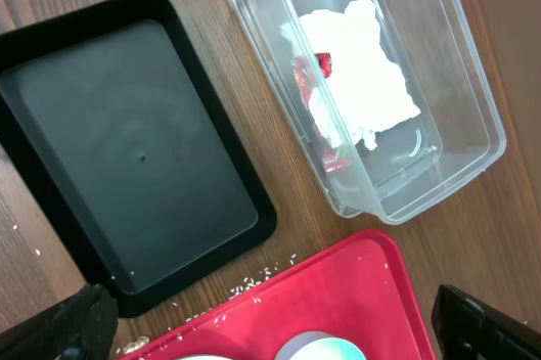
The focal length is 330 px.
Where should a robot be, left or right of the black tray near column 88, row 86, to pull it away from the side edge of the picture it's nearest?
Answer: Right
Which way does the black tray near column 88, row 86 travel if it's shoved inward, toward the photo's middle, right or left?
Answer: Right
